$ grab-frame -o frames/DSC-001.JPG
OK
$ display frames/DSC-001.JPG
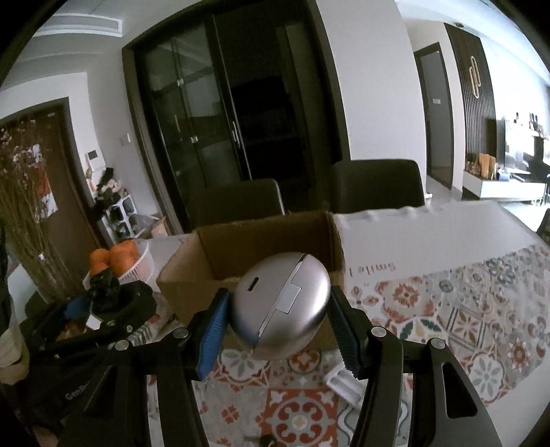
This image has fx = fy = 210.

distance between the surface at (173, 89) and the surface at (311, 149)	3.9 ft
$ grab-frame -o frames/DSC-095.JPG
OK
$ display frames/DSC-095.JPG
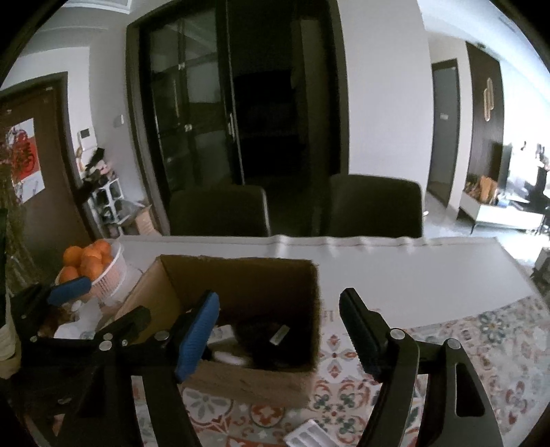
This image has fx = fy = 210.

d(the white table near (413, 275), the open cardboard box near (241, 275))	1.2 ft
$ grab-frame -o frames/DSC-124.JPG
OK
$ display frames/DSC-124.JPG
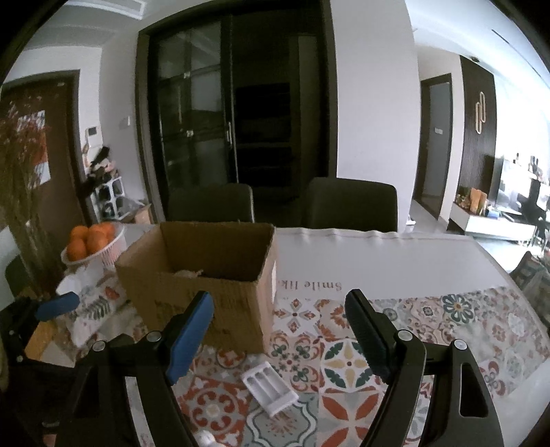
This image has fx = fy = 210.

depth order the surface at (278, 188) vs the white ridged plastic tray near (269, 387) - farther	the surface at (278, 188)
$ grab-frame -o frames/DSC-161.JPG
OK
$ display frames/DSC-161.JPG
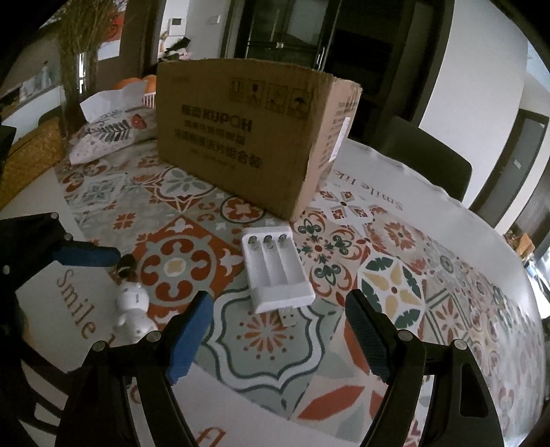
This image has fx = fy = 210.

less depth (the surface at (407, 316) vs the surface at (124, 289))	the surface at (124, 289)
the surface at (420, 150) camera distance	1.8 ft
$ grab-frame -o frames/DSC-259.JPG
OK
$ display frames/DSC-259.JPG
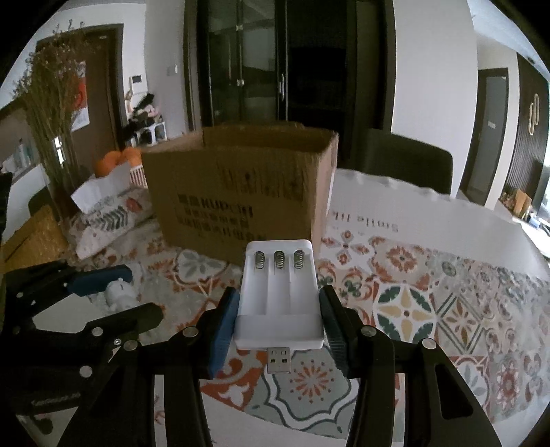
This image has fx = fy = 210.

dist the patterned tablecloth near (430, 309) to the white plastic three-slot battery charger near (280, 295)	0.7 ft
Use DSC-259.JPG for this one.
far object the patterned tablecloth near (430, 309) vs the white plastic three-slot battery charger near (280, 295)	the patterned tablecloth
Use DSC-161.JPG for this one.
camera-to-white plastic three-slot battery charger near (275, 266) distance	0.6 ft
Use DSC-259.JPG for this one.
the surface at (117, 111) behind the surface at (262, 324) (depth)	3.8 ft
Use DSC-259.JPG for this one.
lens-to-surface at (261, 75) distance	3.9 ft
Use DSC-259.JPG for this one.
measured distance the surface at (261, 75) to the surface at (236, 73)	0.7 ft
